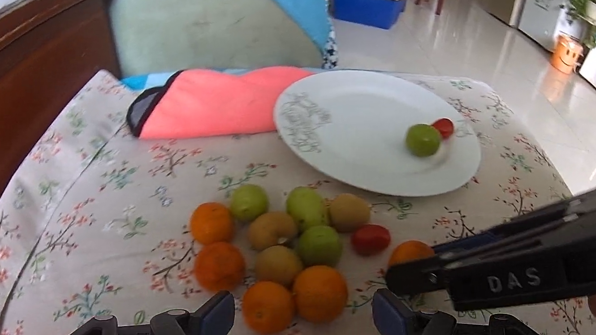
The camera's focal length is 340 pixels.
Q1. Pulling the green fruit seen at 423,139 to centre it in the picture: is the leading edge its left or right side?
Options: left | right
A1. left

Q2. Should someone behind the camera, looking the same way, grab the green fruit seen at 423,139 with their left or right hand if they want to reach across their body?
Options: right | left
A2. left

